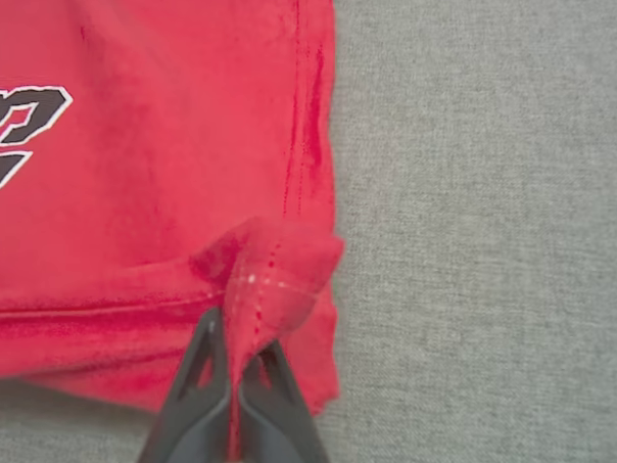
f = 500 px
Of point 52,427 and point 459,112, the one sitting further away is point 459,112.
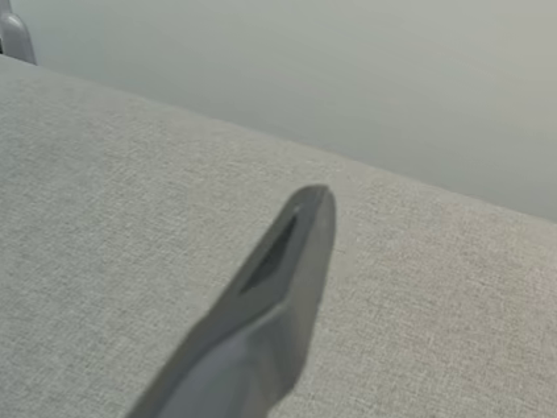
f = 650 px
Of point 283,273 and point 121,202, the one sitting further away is point 121,202.
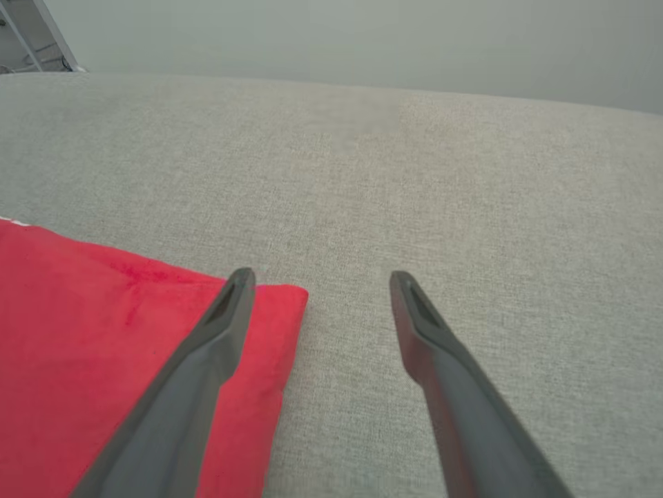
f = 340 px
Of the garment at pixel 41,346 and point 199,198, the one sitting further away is point 199,198.
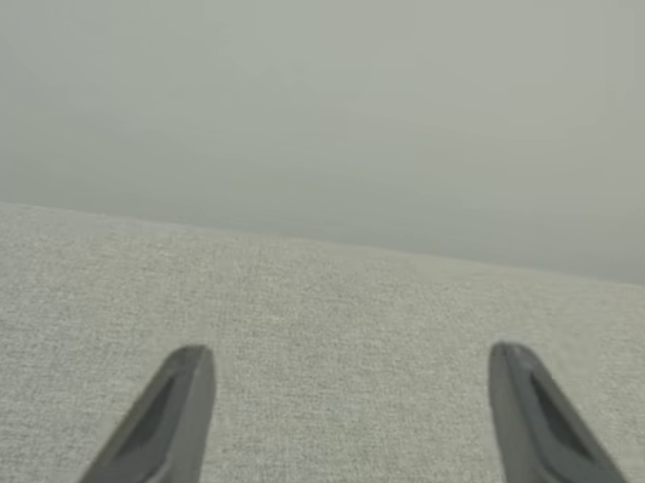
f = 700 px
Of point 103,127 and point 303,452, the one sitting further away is point 103,127.
